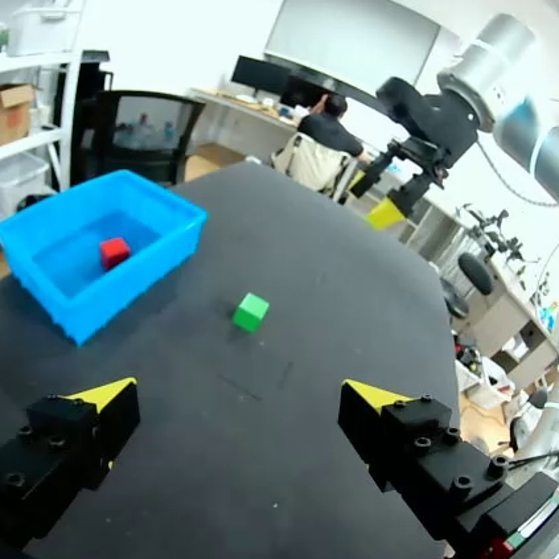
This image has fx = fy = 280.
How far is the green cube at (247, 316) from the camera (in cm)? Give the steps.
Physical size ≈ 4.3 cm
Endpoints: (242, 328), (258, 296)
Size in the image = sqrt((258 - 242)^2 + (328 - 296)^2) = 36 px
Depth = focal length * physical size / size in the image = 280 * 4.3 / 36 = 33.4 cm
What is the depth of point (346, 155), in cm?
181.8
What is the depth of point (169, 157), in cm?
114.2
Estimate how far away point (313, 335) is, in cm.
36.5
